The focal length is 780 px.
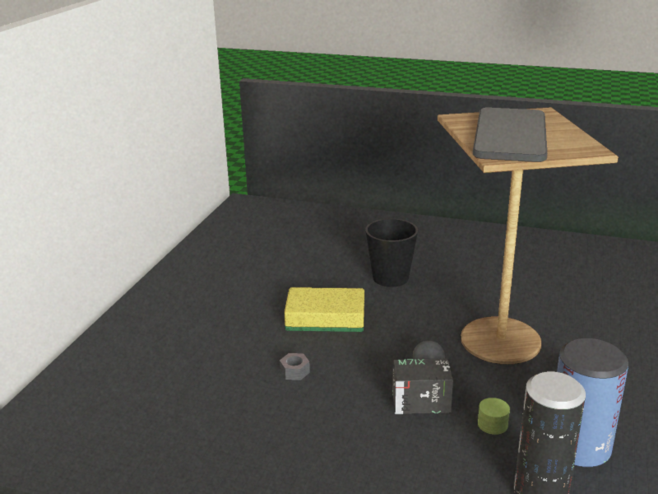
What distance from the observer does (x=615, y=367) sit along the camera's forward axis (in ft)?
2.49

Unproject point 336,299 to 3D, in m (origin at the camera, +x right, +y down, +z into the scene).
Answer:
(0.011, 0.071, 1.062)

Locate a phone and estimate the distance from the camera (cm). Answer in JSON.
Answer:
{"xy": [511, 135], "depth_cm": 85.5}

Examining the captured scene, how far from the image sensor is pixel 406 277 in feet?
3.77

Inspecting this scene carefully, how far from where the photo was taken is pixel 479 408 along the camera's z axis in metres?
0.86

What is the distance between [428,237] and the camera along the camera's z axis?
4.223ft

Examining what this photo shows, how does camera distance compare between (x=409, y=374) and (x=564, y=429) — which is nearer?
(x=564, y=429)

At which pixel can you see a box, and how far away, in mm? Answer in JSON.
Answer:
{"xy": [422, 386], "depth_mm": 872}

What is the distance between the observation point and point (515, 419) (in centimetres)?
87.8

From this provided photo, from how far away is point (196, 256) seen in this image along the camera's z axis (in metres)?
1.24

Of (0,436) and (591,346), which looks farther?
(0,436)

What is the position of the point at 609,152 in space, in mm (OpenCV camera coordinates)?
(298, -100, 825)

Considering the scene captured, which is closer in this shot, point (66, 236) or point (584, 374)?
point (584, 374)

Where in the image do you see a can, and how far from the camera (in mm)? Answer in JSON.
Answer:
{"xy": [549, 434], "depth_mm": 709}

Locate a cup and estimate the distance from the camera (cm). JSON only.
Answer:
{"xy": [391, 253], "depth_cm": 111.0}

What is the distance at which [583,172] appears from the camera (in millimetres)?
1338

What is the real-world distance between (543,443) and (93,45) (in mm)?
736

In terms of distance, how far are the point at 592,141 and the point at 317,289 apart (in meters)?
0.42

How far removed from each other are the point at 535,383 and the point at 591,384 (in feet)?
0.25

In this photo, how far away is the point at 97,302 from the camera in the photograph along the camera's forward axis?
1.10m

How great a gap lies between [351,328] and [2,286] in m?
0.44
